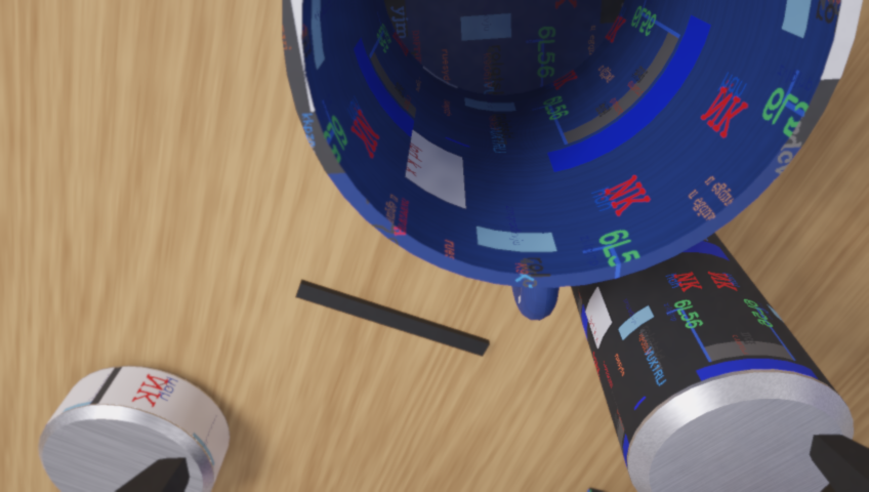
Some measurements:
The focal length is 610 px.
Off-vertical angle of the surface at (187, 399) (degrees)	0
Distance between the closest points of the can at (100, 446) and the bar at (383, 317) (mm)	80
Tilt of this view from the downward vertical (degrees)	31
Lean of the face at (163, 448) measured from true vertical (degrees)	90
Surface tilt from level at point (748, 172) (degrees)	89
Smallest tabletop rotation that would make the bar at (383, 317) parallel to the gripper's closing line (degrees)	23
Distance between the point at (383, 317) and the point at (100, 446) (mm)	149
